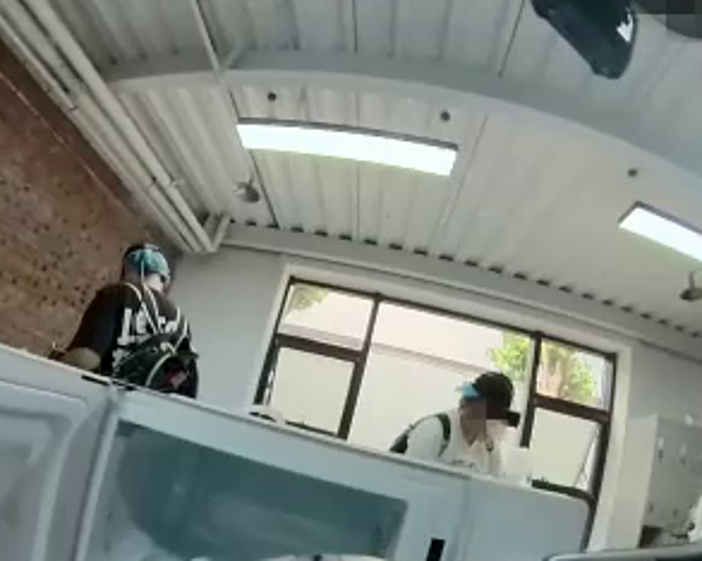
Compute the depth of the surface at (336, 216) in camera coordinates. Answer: 3044 mm
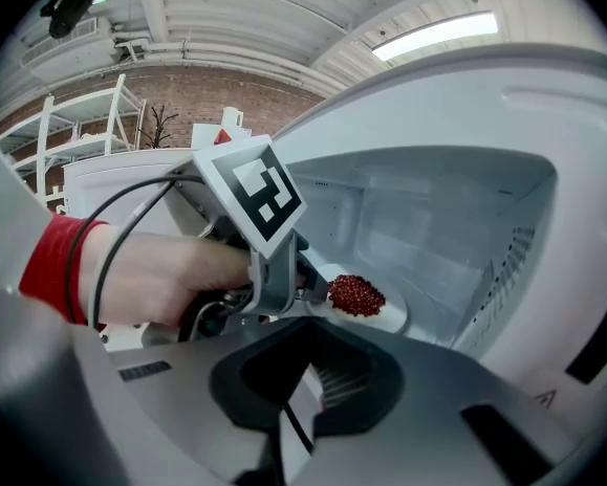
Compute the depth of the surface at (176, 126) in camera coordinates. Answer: 1219 mm
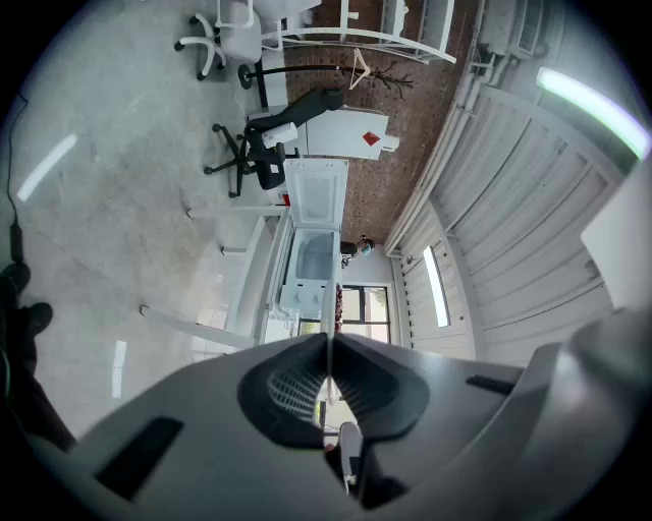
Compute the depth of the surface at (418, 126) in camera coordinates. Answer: 1520 mm
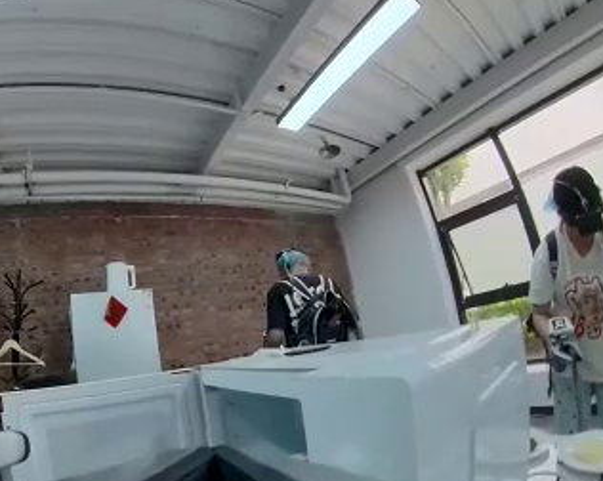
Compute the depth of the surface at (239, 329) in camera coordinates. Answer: 2421 mm
